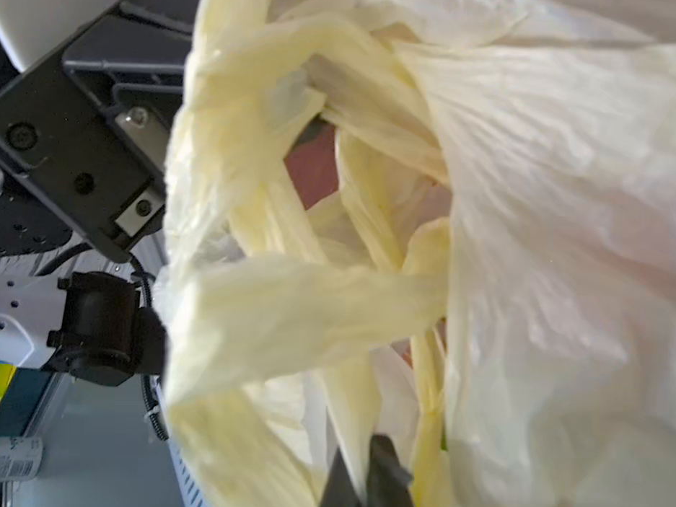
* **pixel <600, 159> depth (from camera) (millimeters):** 71
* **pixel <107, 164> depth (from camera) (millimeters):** 166
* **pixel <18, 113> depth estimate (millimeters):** 145
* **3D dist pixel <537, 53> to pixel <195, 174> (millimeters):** 63
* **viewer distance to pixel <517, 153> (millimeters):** 79
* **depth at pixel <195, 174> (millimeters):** 91
